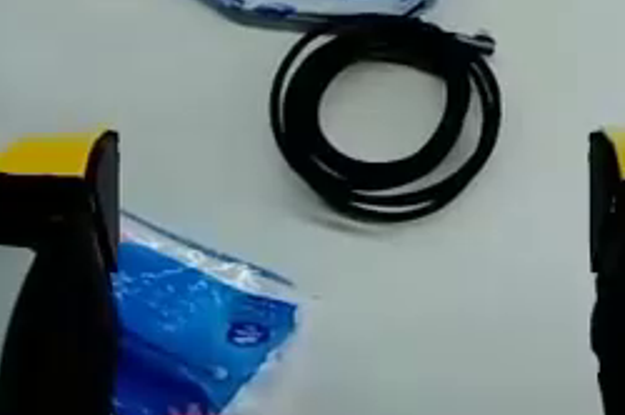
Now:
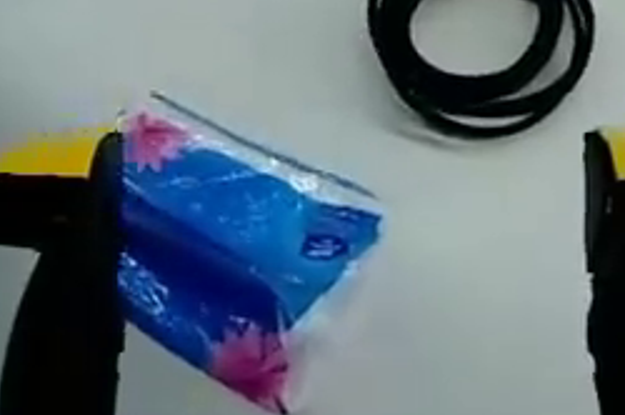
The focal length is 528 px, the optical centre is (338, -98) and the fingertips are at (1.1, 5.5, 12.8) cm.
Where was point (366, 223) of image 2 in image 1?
[284, 312]
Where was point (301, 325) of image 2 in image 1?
[229, 410]
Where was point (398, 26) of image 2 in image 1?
[307, 112]
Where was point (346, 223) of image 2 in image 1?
[266, 312]
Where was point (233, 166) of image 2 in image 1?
[158, 260]
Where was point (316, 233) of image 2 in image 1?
[240, 321]
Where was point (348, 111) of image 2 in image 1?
[263, 202]
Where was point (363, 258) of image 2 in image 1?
[283, 347]
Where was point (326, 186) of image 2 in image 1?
[246, 276]
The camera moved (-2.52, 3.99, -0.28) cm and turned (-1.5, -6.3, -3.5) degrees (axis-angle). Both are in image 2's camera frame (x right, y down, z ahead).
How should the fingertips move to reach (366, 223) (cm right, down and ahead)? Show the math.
Same point in image 1: (284, 312)
Lens distortion: too large to triangulate
Estimated depth ≈ 17.9 cm
Right of the camera ≈ 1.1 cm
Down from the camera ≈ 12.6 cm
From the fingertips = (right, down, depth) - fingertips = (1.1, 12.6, 17.9) - (1.1, 5.5, 12.8) = (0.0, 7.1, 5.1) cm
Is that point where the fingertips would close? no
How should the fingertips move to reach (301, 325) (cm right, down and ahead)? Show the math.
Same point in image 1: (229, 410)
Lens distortion: too large to triangulate
Estimated depth ≈ 16.0 cm
Right of the camera ≈ -1.5 cm
Down from the camera ≈ 16.9 cm
From the fingertips = (right, down, depth) - fingertips = (-1.5, 16.9, 16.0) - (1.1, 5.5, 12.8) = (-2.6, 11.4, 3.2) cm
Is that point where the fingertips would close? no
